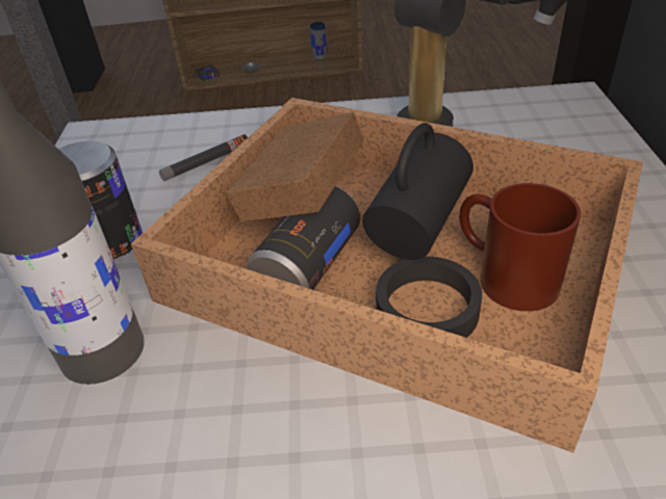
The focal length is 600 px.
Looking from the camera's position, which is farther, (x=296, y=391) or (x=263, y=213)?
(x=263, y=213)

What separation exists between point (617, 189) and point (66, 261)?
1.706ft

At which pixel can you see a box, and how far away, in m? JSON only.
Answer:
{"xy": [297, 168], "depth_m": 0.572}

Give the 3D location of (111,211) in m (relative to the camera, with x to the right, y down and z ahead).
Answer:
(-0.224, -0.038, 0.611)

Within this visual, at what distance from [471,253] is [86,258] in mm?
366

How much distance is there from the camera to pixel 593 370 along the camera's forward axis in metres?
0.414

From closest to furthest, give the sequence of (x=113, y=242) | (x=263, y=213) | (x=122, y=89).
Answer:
1. (x=263, y=213)
2. (x=113, y=242)
3. (x=122, y=89)

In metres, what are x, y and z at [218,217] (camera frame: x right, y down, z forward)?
(-0.122, -0.034, 0.643)

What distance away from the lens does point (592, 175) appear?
617 mm

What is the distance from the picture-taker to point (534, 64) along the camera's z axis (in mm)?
2562

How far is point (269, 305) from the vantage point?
50.9 centimetres

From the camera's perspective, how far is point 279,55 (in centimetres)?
275.3

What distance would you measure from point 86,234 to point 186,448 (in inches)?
7.16

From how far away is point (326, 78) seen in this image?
2582mm

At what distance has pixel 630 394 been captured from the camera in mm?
484

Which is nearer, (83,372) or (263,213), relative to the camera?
(83,372)

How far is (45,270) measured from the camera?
43.7 cm

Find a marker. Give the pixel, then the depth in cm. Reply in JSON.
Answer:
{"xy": [201, 158], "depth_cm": 76.9}

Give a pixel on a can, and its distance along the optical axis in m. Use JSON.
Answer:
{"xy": [307, 241], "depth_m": 0.553}

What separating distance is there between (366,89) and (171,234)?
2.029m
